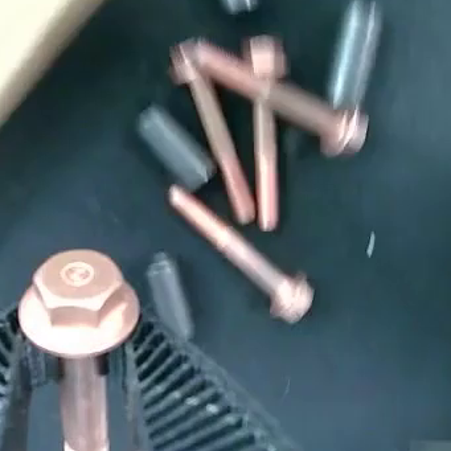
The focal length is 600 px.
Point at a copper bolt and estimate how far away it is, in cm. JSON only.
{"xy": [291, 292], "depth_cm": 26.0}
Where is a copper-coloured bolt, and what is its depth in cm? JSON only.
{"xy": [185, 72], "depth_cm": 24.3}
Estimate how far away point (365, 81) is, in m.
0.234
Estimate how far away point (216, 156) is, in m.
0.249
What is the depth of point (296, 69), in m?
0.238
